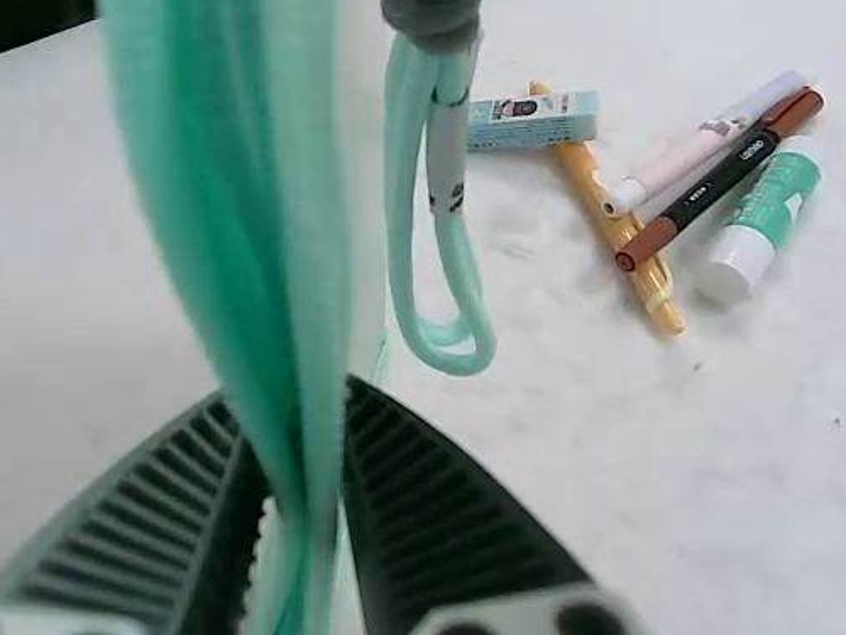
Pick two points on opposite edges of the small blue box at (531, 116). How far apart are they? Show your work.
Physical size ~ 2.2 cm
Edges: (529, 95), (535, 148)
Apparent size = sqrt((535 - 529)**2 + (148 - 95)**2) = 53 px
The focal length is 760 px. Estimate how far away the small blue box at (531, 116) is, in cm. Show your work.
Depth = focal length * physical size / apparent size = 760 * 2.2 / 53 = 31.5 cm
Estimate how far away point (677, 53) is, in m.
0.37
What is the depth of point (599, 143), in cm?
33.3
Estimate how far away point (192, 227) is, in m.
0.10
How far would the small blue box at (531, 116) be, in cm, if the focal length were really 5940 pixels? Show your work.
Depth = focal length * physical size / apparent size = 5940 * 2.2 / 53 = 246.6 cm
